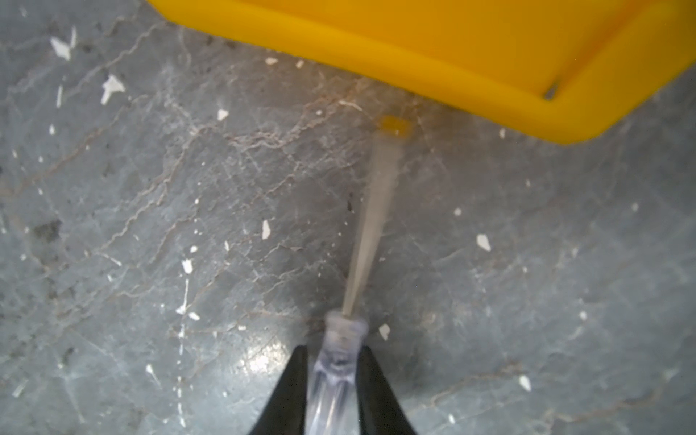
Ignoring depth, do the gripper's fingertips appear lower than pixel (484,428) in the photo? no
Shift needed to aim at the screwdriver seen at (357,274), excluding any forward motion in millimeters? right 6 mm / up 26 mm
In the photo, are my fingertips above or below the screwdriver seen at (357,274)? below
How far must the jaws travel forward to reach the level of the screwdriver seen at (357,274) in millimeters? 14 mm
